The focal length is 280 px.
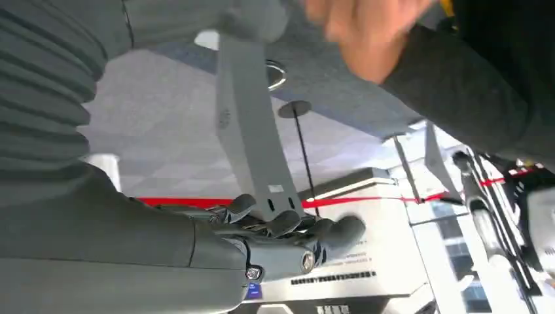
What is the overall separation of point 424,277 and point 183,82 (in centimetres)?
455.1

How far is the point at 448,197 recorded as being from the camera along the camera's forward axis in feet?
9.254

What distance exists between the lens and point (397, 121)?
3.225 m

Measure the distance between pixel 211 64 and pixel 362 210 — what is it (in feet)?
13.350

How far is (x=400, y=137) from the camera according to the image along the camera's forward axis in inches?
149.37

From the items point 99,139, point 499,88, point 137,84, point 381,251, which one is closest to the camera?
point 499,88

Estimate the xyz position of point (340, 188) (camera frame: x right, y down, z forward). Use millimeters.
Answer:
(1156, 548, 5228)

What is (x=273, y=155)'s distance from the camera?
1191mm

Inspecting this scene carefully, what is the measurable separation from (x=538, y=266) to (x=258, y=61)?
1.576 metres

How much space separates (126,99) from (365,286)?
446.6cm

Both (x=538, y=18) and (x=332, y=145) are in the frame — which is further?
(x=332, y=145)

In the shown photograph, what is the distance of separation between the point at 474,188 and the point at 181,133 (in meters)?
2.108

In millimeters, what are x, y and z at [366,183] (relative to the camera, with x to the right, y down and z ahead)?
(1588, 440, 5098)

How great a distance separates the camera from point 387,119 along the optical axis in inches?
122.24

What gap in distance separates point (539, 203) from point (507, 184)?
6.89 inches

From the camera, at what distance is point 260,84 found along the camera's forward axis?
4.271 ft

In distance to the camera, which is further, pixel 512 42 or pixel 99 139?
pixel 99 139

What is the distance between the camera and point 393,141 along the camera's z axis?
12.772ft

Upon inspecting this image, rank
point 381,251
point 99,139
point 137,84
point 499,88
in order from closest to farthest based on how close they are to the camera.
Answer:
point 499,88 < point 137,84 < point 99,139 < point 381,251

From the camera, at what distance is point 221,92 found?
1259 mm

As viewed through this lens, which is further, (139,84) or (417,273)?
(417,273)

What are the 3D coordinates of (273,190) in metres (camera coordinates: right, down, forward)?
(-0.019, 0.126, 1.127)

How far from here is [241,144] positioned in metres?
1.127
